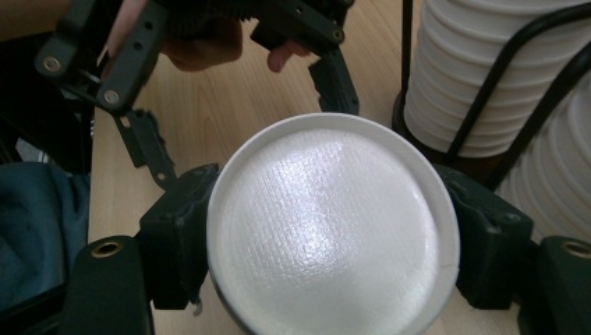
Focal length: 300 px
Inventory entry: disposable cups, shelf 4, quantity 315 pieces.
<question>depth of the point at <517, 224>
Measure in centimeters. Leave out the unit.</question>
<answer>6.7</answer>
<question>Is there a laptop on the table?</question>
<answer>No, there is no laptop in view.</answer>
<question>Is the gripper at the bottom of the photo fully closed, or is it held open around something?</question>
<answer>Held open around something</answer>
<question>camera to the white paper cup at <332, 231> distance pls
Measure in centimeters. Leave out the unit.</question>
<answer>7.9</answer>
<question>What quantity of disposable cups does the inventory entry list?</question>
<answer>315 pieces</answer>
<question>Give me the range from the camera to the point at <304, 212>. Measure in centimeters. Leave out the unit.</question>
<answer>8.1</answer>
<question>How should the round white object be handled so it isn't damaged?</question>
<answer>Grip it gently by its sides so that it doesn't get crushed.</answer>
